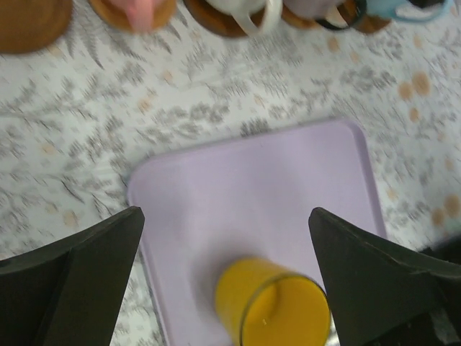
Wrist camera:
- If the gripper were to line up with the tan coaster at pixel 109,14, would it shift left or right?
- The tan coaster at pixel 109,14? left.
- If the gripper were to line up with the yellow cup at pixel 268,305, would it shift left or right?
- The yellow cup at pixel 268,305? right.
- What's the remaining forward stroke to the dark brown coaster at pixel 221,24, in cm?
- Around 24.6 cm forward.
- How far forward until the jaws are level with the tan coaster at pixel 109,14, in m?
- Still 0.216 m.
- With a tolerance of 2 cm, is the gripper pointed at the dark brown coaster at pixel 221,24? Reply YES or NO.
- YES.
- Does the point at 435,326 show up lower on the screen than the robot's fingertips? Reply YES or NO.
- YES.
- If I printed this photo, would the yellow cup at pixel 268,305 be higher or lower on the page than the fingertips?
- In the photo, the yellow cup at pixel 268,305 appears lower than the fingertips.
